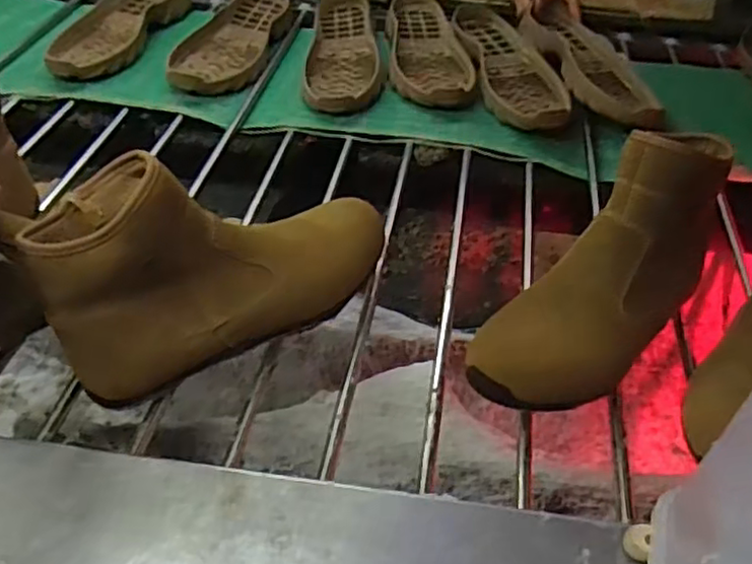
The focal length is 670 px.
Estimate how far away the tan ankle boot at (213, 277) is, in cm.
52.5
